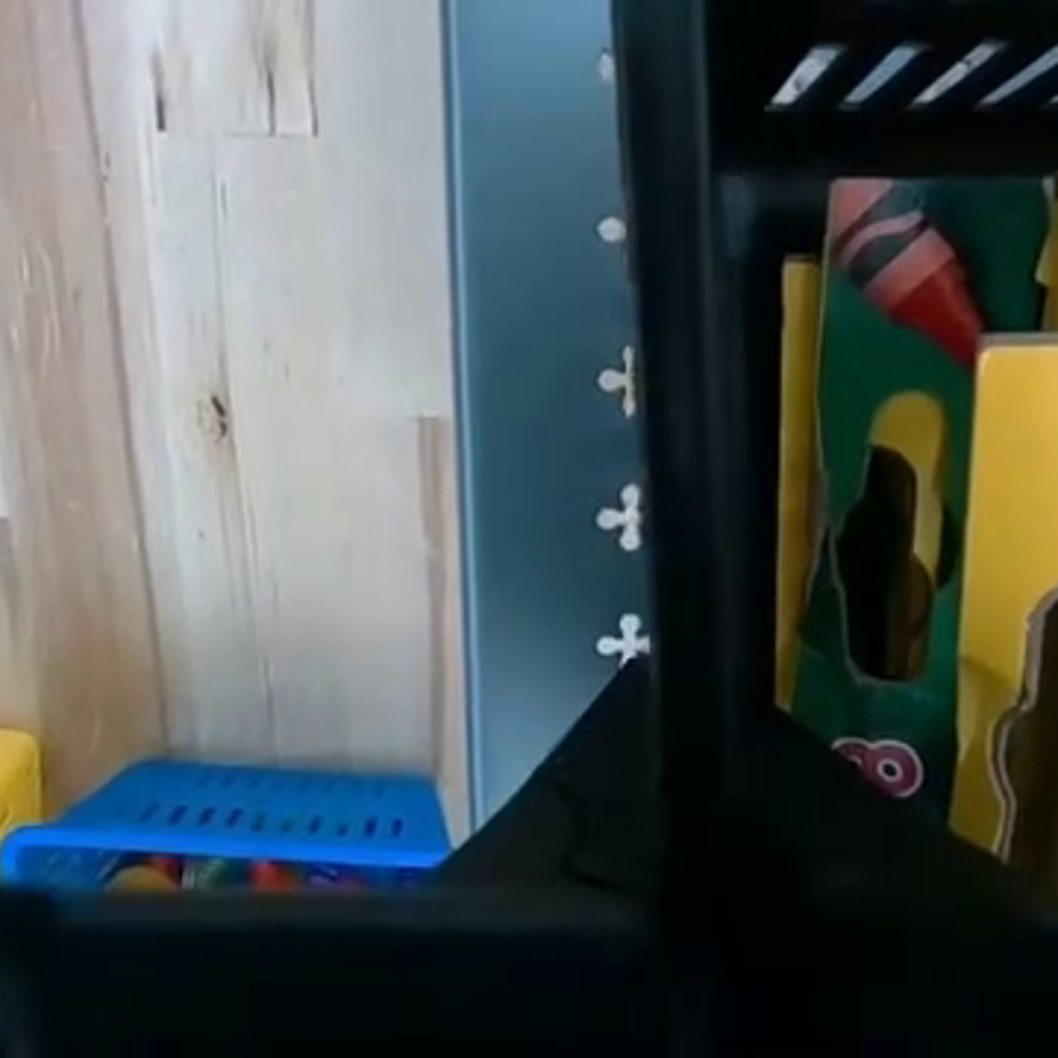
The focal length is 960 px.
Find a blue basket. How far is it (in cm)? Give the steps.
Pixel: (177, 809)
Opposite edges: (10, 832), (438, 806)
Apparent size = √((438 − 10)² + (832 − 806)²) = 429 px
True size ≈ 10.6 cm
Distance = focal length × true size / apparent size = 960 × 10.6 / 429 = 23.7 cm
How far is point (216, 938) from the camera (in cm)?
3.5
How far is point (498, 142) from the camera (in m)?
0.099
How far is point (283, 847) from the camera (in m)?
0.236
